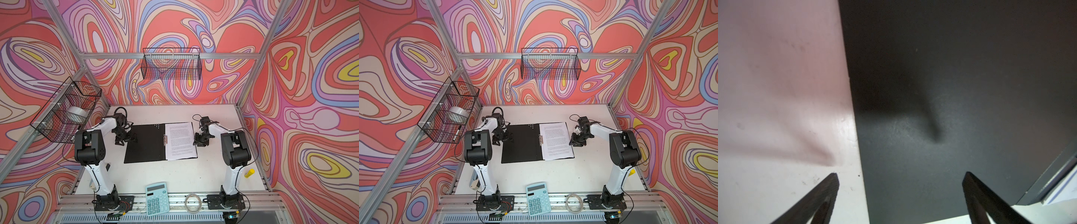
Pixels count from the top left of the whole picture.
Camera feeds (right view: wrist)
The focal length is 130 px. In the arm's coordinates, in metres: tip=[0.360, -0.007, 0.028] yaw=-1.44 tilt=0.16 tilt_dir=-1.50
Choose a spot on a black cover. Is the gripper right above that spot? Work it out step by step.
Black cover: at (951, 77)
Spot straight below the gripper: (893, 162)
Offset right in the image ≈ 0.039 m
Offset up in the image ≈ 0.068 m
Image right, in the arm's axes = (cos(yaw), sin(yaw)) = (cos(-1.44), sin(-1.44)) = (0.130, -0.991)
Image up, in the arm's axes = (-sin(yaw), cos(yaw)) = (0.991, 0.130)
Move = offset right × image right + offset up × image up = 0.039 × (0.130, -0.991) + 0.068 × (0.991, 0.130) = (0.072, -0.030) m
New position = tip + move = (0.360, -0.007) + (0.072, -0.030) = (0.432, -0.037) m
Distance to move = √(0.072² + (-0.030)²) = 0.078 m
Lined up (within 0.02 m)? 0.078 ≥ 0.02, so no
